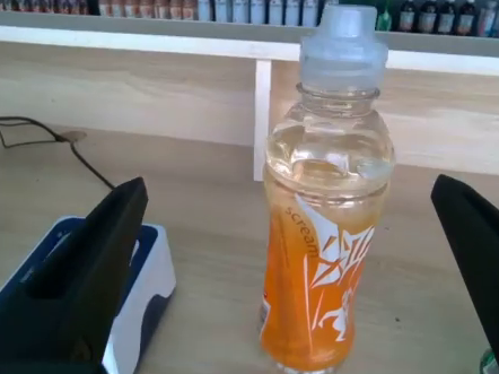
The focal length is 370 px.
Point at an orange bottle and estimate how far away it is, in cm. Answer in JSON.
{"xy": [330, 150], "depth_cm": 17.2}
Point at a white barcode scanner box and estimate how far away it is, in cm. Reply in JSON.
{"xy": [151, 278], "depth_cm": 27.0}
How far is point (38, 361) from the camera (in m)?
0.06
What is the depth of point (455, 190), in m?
0.11
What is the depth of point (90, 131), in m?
0.58
